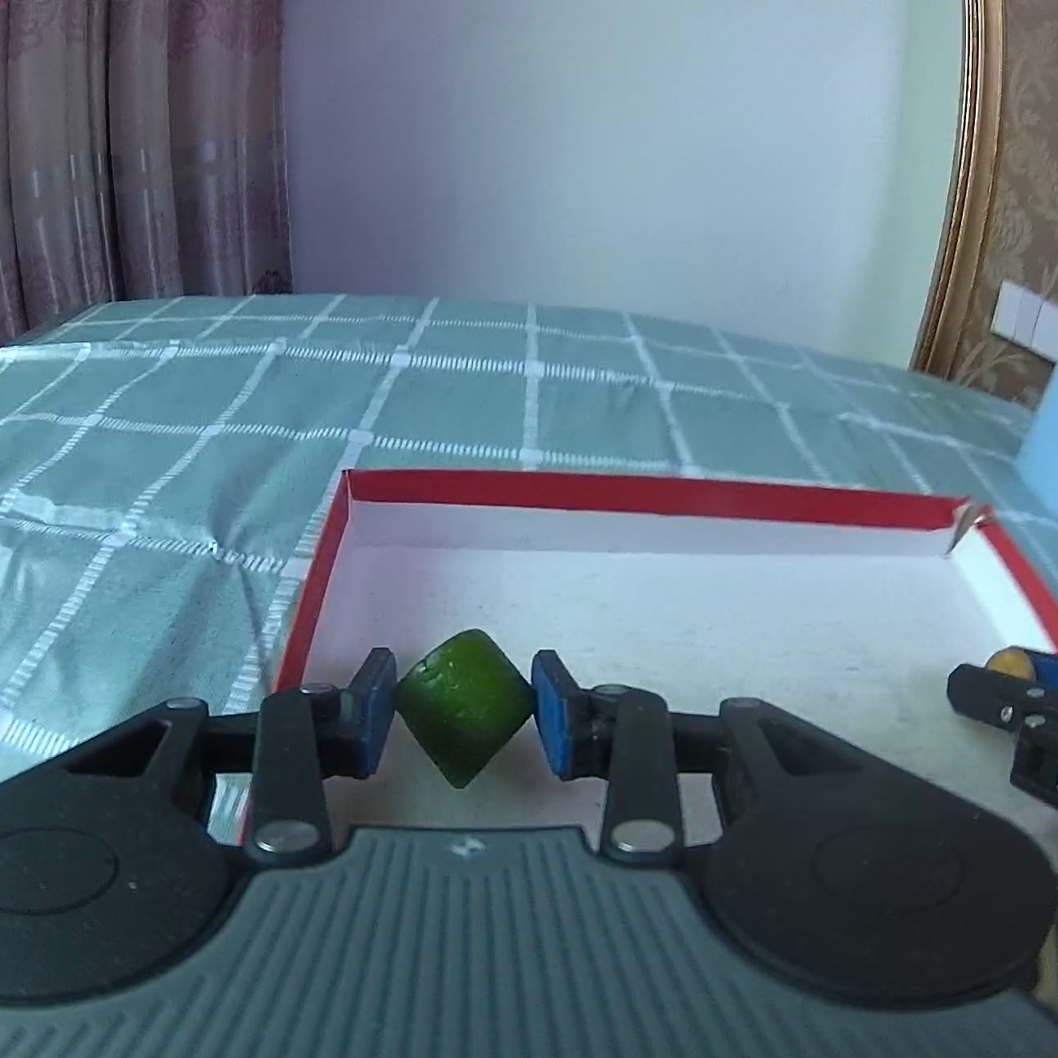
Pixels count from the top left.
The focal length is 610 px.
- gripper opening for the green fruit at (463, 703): 2.9 cm
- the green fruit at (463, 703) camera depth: 13.4 cm
